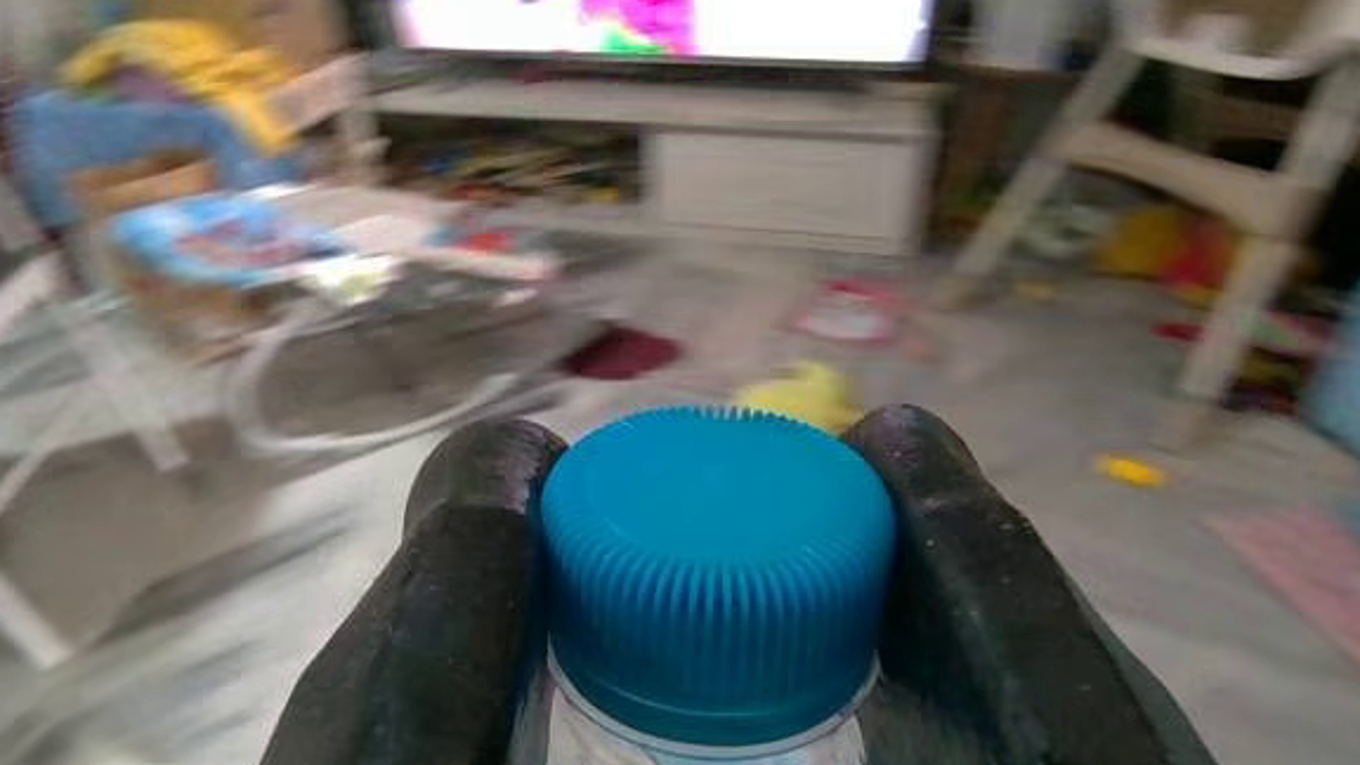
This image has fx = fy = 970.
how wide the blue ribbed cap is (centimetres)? Somewhere near 2.6 centimeters.
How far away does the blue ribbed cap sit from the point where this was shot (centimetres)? About 7.3 centimeters.
